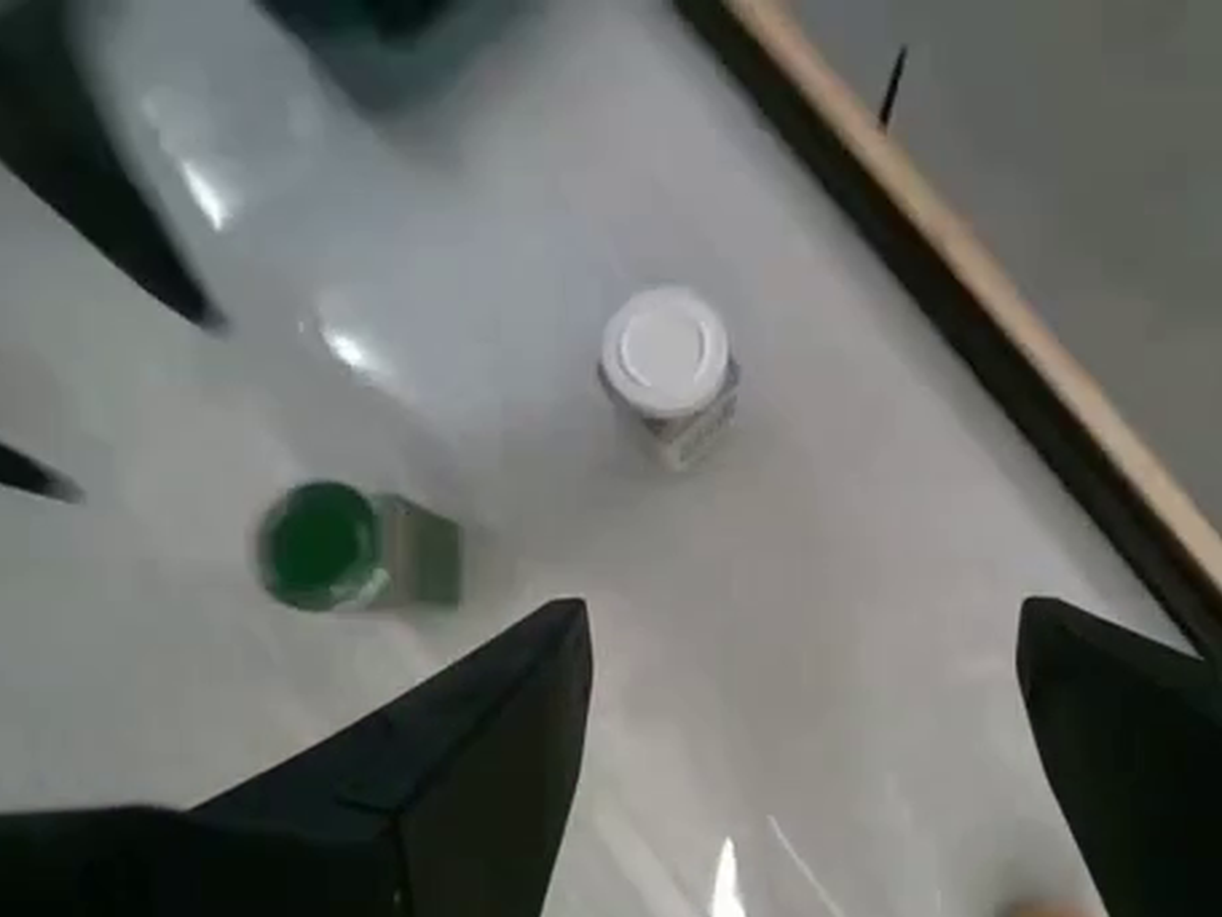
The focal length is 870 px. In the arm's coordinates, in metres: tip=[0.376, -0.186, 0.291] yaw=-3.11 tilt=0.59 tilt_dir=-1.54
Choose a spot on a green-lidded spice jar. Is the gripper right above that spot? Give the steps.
Green-lidded spice jar: at (355, 551)
Going straight down, the gripper lands at: (755, 670)
Gap right in the picture: about -0.136 m
Gap up in the picture: about 0.036 m
Picture right, in the arm's axes = (cos(yaw), sin(yaw)) = (cos(-3.11), sin(-3.11)) = (-1.000, -0.032)
Picture up, in the arm's axes = (-sin(yaw), cos(yaw)) = (0.032, -1.000)
Move = gap right * picture right + gap up * picture up = -0.136 * (-1.000, -0.032) + 0.036 * (0.032, -1.000) = (0.137, -0.032) m
Target = tip + move = (0.376, -0.186) + (0.137, -0.032) = (0.513, -0.218) m
Distance to move = sqrt(0.137^2 + (-0.032)^2) = 0.141 m
Lined up (within 0.02 m)? 0.141 >= 0.02, so no
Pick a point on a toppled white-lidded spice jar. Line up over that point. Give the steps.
Toppled white-lidded spice jar: at (671, 371)
Going straight down, the gripper lands at: (755, 670)
Gap right in the picture: about -0.033 m
Gap up in the picture: about 0.101 m
Picture right, in the arm's axes = (cos(yaw), sin(yaw)) = (cos(-3.11), sin(-3.11)) = (-1.000, -0.032)
Picture up, in the arm's axes = (-sin(yaw), cos(yaw)) = (0.032, -1.000)
Move = gap right * picture right + gap up * picture up = -0.033 * (-1.000, -0.032) + 0.101 * (0.032, -1.000) = (0.036, -0.100) m
Target = tip + move = (0.376, -0.186) + (0.036, -0.100) = (0.412, -0.286) m
Distance to move = sqrt(0.036^2 + (-0.100)^2) = 0.106 m
Lined up before the move (within 0.02 m)? 0.106 >= 0.02, so no
